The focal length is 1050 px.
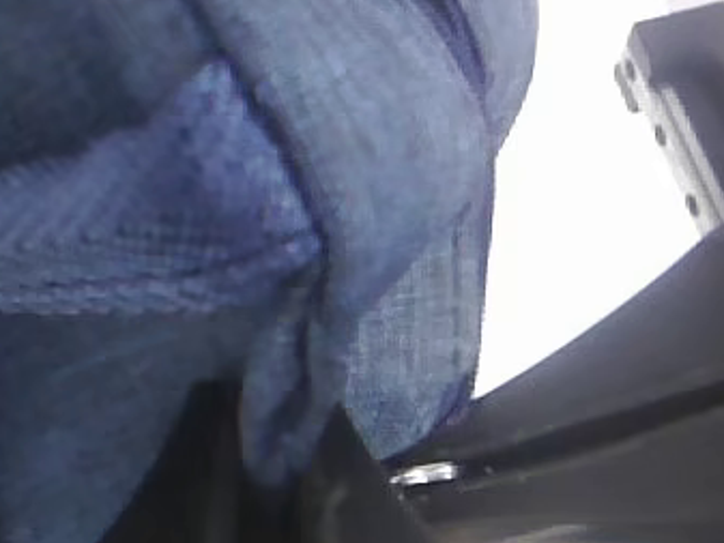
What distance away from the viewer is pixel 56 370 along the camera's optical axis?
11.2cm

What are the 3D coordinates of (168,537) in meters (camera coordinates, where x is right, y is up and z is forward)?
(-0.016, -0.021, 0.086)

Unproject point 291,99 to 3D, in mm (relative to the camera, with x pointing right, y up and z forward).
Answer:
(-6, 15, 92)

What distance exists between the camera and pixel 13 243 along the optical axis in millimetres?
95

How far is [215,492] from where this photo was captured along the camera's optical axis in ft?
0.306

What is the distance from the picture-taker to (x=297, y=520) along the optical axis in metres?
0.095

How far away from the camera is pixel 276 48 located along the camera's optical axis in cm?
9.1

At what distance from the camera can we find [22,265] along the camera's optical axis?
9.6cm

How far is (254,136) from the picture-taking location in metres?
0.092

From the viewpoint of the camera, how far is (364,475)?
0.098m

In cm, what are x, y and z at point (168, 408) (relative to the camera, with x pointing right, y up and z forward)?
(-2.0, -1.5, 11.1)

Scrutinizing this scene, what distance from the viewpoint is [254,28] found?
0.298ft
